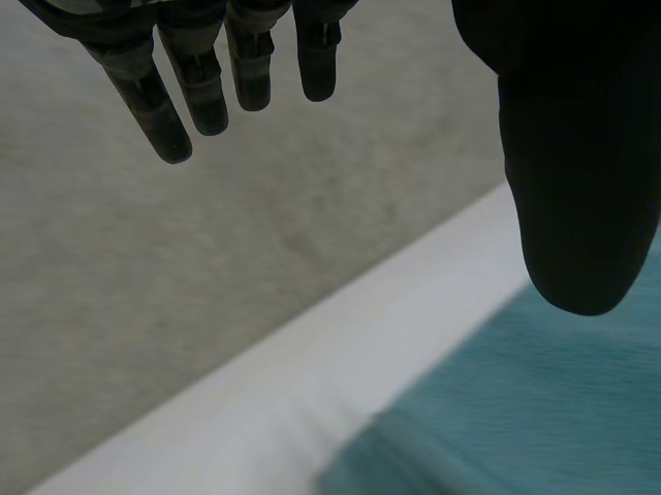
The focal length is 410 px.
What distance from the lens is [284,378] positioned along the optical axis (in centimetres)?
49.3

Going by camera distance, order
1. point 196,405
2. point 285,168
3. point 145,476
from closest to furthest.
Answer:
point 145,476, point 196,405, point 285,168

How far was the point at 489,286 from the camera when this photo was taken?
0.50 metres

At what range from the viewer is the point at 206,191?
605mm

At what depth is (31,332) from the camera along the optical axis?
52.3 cm

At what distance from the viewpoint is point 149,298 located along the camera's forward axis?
57.7cm

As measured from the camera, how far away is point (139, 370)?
1.879 feet

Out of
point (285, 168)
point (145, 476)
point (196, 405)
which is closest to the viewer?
point (145, 476)

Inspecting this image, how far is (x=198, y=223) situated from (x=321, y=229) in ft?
0.64

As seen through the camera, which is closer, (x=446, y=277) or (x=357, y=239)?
(x=446, y=277)

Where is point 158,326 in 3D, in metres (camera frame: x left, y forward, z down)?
(0.249, 0.582, 0.109)

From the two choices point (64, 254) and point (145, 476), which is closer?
point (145, 476)

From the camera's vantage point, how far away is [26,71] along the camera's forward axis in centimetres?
51.7

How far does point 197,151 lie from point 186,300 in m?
0.22

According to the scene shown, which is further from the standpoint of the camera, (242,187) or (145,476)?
(242,187)

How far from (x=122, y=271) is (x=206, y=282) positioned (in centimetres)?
11.4

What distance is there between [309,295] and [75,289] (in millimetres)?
334

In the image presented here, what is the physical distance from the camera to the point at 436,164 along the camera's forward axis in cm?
76.5

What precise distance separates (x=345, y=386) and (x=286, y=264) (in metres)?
0.27

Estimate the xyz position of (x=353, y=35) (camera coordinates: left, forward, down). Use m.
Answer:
(-0.038, 0.696, -0.373)

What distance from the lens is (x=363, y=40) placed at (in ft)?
2.31

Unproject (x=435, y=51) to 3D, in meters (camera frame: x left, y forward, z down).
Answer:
(-0.196, 0.763, -0.379)

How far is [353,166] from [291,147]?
0.11m
